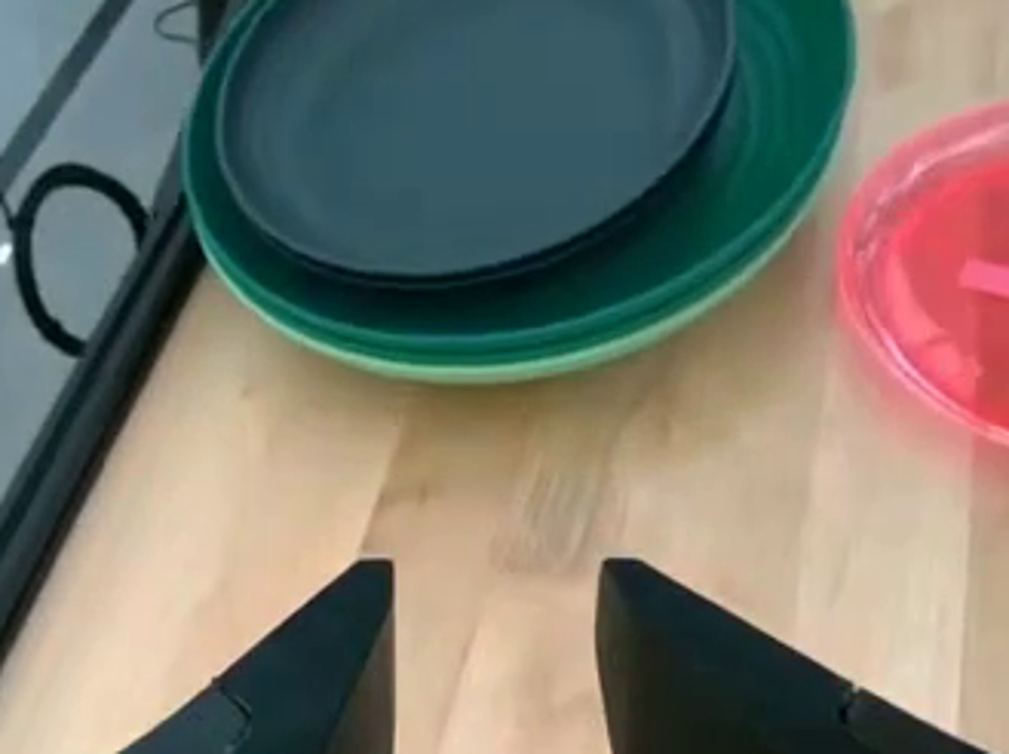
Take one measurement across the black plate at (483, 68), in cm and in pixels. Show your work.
Physical size: about 19.9 cm
Edge pixels: (228, 85), (728, 85)
Size in the image = 728 - 228 = 500 px
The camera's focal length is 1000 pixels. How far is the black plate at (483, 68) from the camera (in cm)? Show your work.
Distance from the camera = focal length * physical size / size in the image = 1000 * 19.9 / 500 = 39.8 cm
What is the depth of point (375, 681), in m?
0.09
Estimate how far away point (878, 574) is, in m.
0.31
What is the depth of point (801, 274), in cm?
37.3
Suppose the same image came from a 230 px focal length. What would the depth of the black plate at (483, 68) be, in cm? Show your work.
Distance from the camera = focal length * physical size / size in the image = 230 * 19.9 / 500 = 9.2 cm
